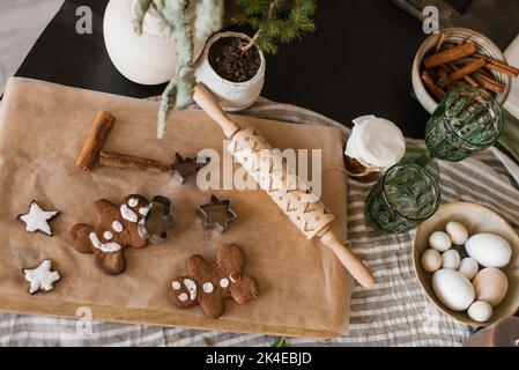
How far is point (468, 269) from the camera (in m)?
0.897
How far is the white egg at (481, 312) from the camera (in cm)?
85.7
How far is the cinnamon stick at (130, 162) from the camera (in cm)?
85.2
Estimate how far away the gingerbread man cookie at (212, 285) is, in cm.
82.7
